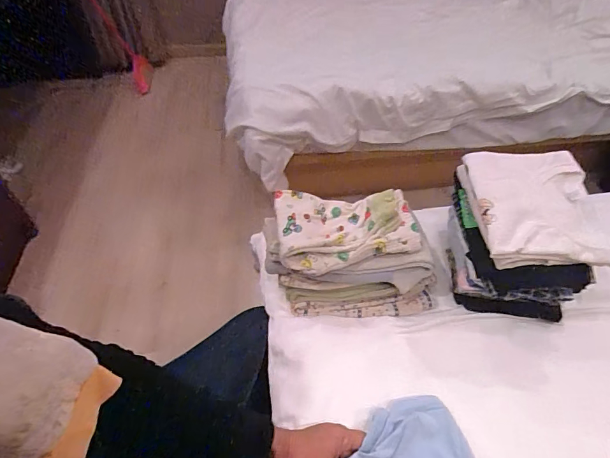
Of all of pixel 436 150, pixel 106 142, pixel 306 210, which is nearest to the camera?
pixel 306 210

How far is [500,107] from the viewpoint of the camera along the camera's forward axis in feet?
4.511

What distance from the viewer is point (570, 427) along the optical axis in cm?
53.3

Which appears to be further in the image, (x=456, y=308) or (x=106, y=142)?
(x=106, y=142)

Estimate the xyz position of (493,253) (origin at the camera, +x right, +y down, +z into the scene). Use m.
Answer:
(0.284, 0.037, 0.550)

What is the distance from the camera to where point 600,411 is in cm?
54.7

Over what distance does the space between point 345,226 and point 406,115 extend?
2.701 feet

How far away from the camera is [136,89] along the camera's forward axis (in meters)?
2.334

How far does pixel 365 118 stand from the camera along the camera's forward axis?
1312 mm

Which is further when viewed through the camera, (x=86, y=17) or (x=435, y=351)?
(x=86, y=17)

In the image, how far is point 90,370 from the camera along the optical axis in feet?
0.972

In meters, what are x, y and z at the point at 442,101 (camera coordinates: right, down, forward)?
(0.493, -0.455, 1.327)

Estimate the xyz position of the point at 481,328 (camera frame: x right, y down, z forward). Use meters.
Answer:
(0.310, 0.174, 0.645)

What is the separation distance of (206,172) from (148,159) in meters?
0.321

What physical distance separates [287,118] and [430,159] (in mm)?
608

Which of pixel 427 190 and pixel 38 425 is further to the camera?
pixel 427 190

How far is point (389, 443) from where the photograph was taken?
0.484 metres

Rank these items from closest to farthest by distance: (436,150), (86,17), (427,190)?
1. (436,150)
2. (427,190)
3. (86,17)

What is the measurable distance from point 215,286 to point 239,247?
188 millimetres

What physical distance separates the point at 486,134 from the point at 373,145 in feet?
1.510

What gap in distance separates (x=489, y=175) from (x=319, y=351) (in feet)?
1.372

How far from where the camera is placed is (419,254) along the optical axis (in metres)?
0.628

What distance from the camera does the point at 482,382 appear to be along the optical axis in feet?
1.906
